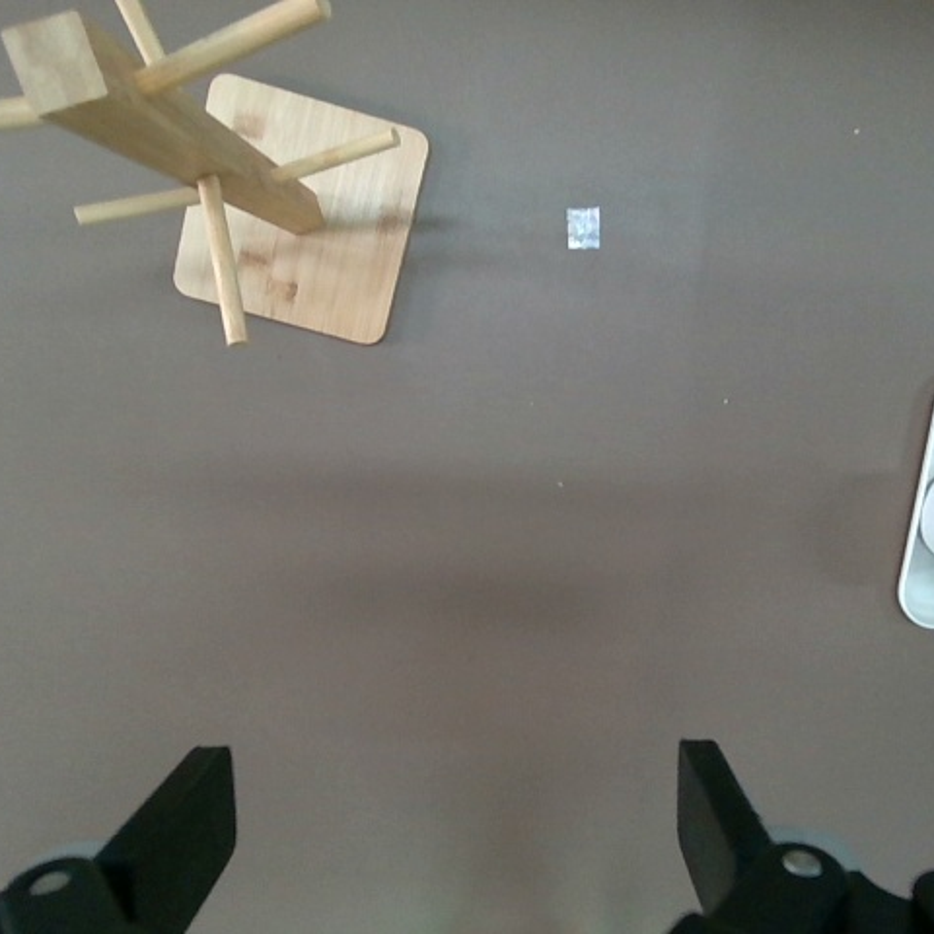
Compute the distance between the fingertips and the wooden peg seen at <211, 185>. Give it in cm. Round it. 30 cm
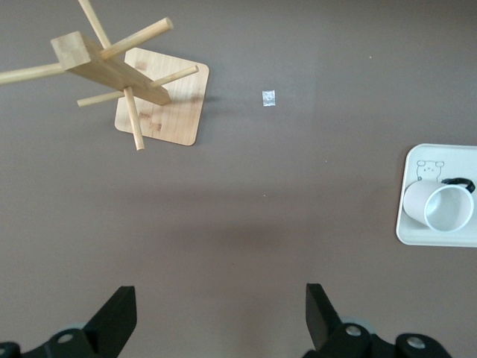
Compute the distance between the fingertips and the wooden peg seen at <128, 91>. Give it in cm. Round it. 29 cm
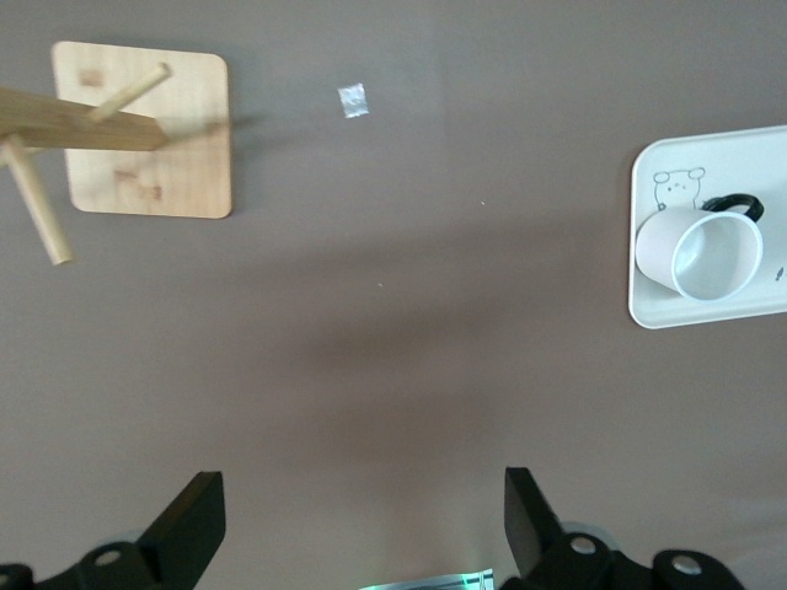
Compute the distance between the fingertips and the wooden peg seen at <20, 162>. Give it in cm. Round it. 28 cm
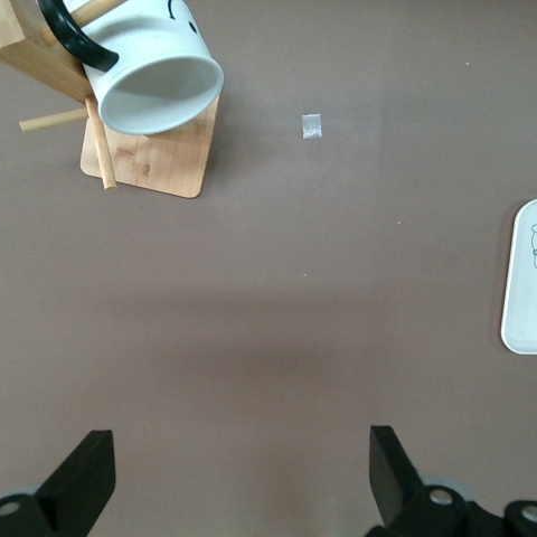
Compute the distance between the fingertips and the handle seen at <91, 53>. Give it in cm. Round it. 23 cm
